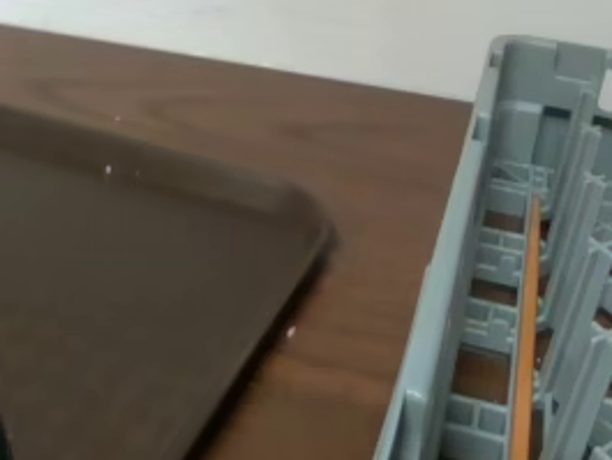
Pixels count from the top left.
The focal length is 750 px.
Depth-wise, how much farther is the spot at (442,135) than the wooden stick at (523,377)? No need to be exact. Looks like 24 centimeters.
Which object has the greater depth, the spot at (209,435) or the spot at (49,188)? The spot at (49,188) is deeper.
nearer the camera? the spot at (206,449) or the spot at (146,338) Looks like the spot at (206,449).
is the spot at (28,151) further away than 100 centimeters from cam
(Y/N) N
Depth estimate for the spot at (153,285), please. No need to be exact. The spot at (153,285) sits about 38 centimeters away.
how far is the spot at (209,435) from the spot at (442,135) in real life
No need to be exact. They're about 32 centimeters apart.
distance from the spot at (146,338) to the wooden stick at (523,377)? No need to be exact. Around 17 centimeters.
